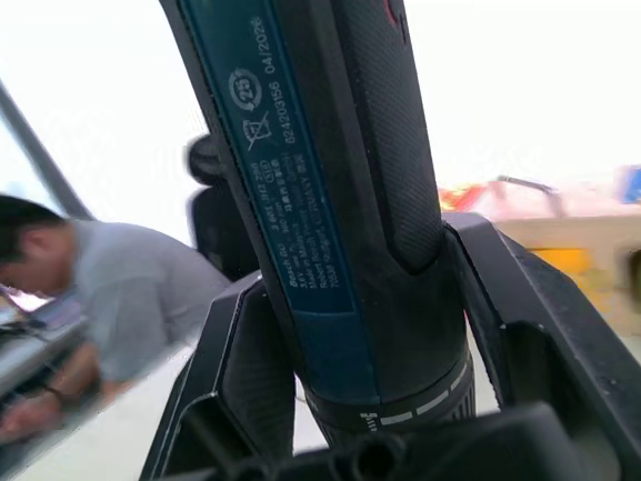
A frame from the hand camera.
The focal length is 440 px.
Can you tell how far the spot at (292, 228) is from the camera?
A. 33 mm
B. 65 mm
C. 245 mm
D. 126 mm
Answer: B.
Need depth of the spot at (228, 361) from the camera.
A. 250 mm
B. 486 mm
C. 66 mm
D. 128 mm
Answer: C.
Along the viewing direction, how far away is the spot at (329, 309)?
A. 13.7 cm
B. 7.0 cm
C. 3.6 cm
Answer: B.
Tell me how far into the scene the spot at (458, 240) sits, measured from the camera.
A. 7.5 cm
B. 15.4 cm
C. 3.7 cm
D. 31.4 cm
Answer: A.
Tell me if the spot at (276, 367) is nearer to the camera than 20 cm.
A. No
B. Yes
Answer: B.
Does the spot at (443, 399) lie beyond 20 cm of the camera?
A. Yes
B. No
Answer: B.
